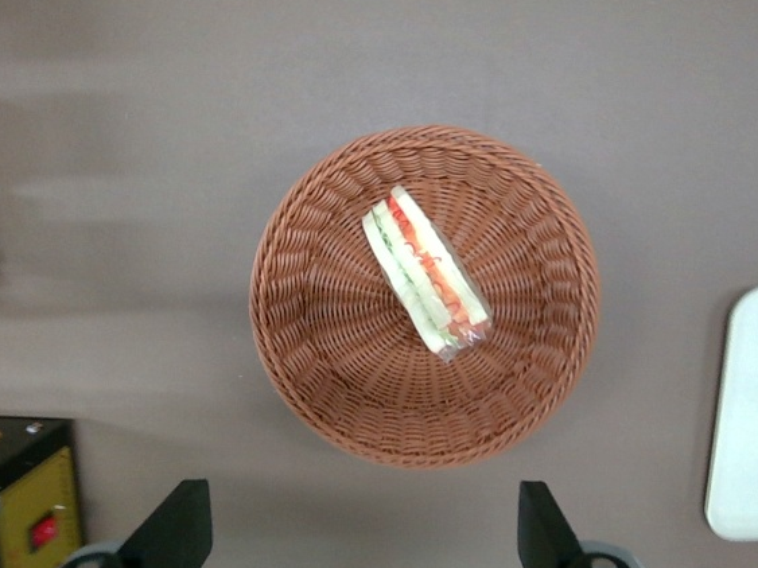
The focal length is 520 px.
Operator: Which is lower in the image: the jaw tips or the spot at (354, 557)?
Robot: The spot at (354, 557).
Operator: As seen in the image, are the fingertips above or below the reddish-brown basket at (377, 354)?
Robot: Below.
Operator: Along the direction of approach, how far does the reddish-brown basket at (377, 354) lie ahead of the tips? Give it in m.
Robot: ~0.327 meters.
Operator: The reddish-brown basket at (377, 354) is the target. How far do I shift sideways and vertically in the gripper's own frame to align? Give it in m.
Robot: 0.014 meters left, then 0.034 meters down.
